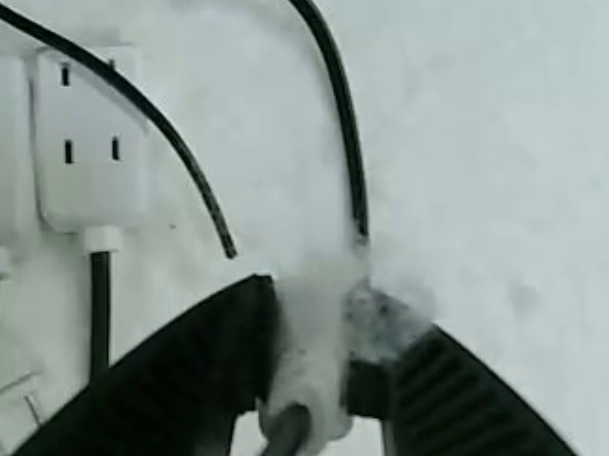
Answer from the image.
[request] State how much farther from the camera pixel (x=593, y=68) is than the small white plug located at (x=310, y=359). In centimetres, please.
[reply] 15.1
[request] How far back is the oblong outlet located at (x=92, y=136) relative to pixel (x=291, y=323), as seen by the camera, in centimetres?
[reply] 10.1
[request] which of pixel (x=394, y=222) and pixel (x=518, y=417) does the camera see from farther away
[reply] pixel (x=394, y=222)
[request] Relative to the camera, is the thin black lead located at (x=343, y=111) farther off than pixel (x=291, y=430)?
[reply] Yep
[request] How far from the camera would you say pixel (x=75, y=194) is, in centimetres?
[reply] 22.5
[request] How far is the thin black lead located at (x=343, y=111) from pixel (x=394, y=222), in centimetres?
[reply] 3.7
[request] If I drew a straight line from the oblong outlet located at (x=92, y=136) to the small white plug located at (x=310, y=359), how long would it be, in centimetres?
[reply] 12.8
[request] How long would a straight line from pixel (x=593, y=68) to pixel (x=75, y=194) be, in centimetres?
[reply] 16.6
